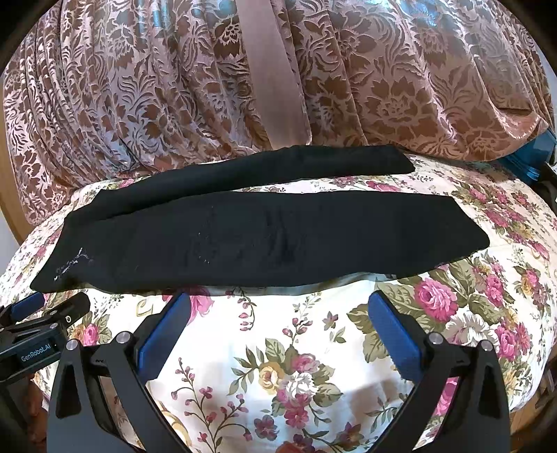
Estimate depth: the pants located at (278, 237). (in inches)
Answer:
Maybe 9.8 inches.
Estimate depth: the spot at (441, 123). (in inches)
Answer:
Maybe 13.9 inches.
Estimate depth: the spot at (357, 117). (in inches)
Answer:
Maybe 18.6 inches.
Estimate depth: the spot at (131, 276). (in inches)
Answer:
Maybe 8.6 inches.
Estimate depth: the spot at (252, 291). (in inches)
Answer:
Maybe 7.9 inches.
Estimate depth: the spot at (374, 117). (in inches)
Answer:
Maybe 18.1 inches.
